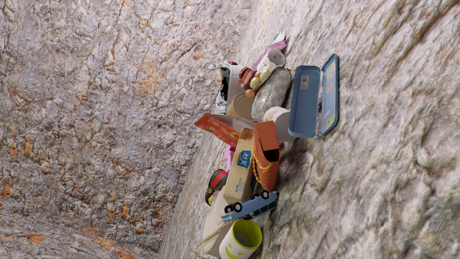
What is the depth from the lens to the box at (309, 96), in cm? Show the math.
Edge pixels: (312, 65), (311, 138)
Actual size across the line of sight ≈ 16.2 cm
Size in the image = √((312 − 311)² + (138 − 65)²) = 73 px
Focal length ≈ 330 px
Distance from the camera = focal length × actual size / size in the image = 330 × 16.2 / 73 = 73.2 cm
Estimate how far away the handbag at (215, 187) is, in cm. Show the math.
Edge pixels: (224, 170), (205, 202)
Actual size across the line of sight ≈ 13.7 cm
Size in the image = √((224 − 205)² + (202 − 170)²) = 37 px
Distance from the camera = focal length × actual size / size in the image = 330 × 13.7 / 37 = 122.2 cm
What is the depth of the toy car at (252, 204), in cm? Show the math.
Edge pixels: (221, 219), (277, 196)
Actual size across the line of sight ≈ 14.5 cm
Size in the image = √((277 − 221)² + (219 − 196)²) = 61 px
Distance from the camera = focal length × actual size / size in the image = 330 × 14.5 / 61 = 78.4 cm
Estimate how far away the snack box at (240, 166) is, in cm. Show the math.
Edge pixels: (254, 129), (232, 203)
Actual size across the line of sight ≈ 22.2 cm
Size in the image = √((254 − 232)² + (203 − 129)²) = 77 px
Distance from the camera = focal length × actual size / size in the image = 330 × 22.2 / 77 = 95.1 cm
